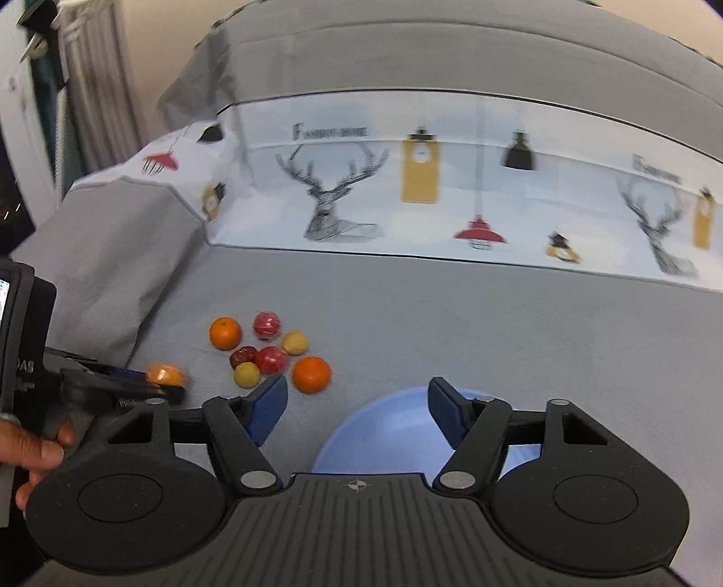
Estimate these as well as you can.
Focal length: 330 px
Q1. camera to the point at (391,159) distance pls
Roughly is fine.
A1. 52 cm

Q2. camera to the point at (501,117) distance pls
Roughly is fine.
A2. 45 cm

Q3. camera to the point at (124,241) distance pls
Roughly is fine.
A3. 36 cm

Q4. camera to the point at (375,324) distance pls
Roughly is fine.
A4. 38 cm

Q5. camera to the point at (602,330) distance pls
Roughly is fine.
A5. 33 cm

Q6. camera to the point at (145,508) distance pls
Roughly is fine.
A6. 4 cm

